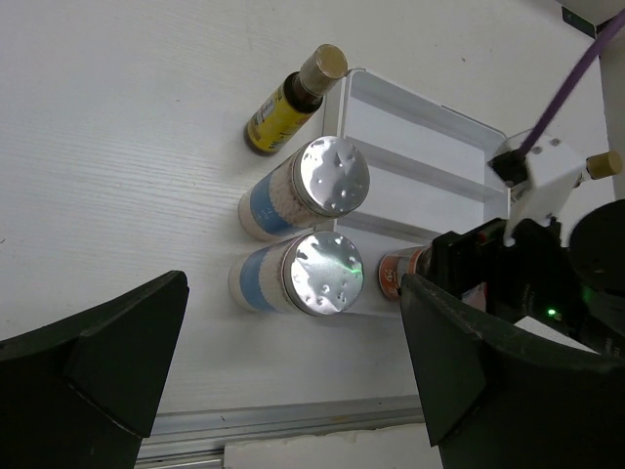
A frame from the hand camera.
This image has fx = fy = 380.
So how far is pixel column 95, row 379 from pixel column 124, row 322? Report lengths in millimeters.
17 millimeters
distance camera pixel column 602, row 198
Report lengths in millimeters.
696 millimeters.
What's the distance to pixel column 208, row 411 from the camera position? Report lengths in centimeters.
I'd say 35.1 centimeters.
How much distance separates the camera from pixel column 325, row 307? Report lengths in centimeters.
The depth is 25.1 centimeters.
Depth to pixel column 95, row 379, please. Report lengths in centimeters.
Around 8.8 centimeters.
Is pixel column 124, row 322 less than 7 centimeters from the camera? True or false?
false
